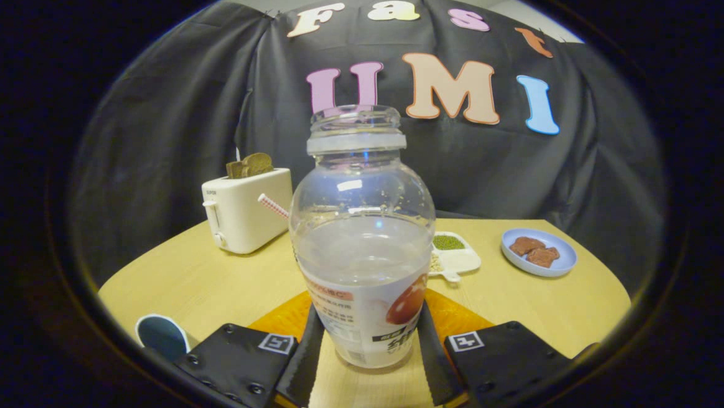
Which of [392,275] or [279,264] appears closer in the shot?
[392,275]

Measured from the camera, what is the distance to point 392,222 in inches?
2.91

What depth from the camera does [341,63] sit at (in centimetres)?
60.0

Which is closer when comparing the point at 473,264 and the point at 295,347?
the point at 295,347

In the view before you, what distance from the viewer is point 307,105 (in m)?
0.686

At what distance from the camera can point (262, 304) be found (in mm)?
224

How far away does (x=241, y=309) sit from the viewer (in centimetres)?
20.8

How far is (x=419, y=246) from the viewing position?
0.077m

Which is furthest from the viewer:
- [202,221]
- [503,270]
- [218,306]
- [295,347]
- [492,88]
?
[202,221]

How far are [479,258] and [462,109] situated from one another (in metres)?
0.536

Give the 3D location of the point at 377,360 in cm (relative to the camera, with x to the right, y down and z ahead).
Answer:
(0.8, 11.9, 9.4)

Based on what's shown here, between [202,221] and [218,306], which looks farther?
[202,221]

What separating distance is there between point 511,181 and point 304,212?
711mm

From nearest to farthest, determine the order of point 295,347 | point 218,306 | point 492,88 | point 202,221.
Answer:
point 295,347
point 218,306
point 492,88
point 202,221

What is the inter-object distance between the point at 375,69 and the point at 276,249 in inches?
28.36

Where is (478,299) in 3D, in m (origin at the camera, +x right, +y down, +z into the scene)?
(0.155, 0.147, 0.211)

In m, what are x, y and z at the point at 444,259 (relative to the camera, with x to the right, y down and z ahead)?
(0.132, 0.103, 0.295)

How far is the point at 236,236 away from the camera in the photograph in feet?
1.063

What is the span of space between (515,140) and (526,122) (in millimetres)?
102

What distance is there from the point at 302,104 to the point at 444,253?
2.511 feet

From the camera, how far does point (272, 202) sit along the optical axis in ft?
0.821

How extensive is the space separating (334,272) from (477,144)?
669 millimetres

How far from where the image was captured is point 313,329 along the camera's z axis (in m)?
0.083
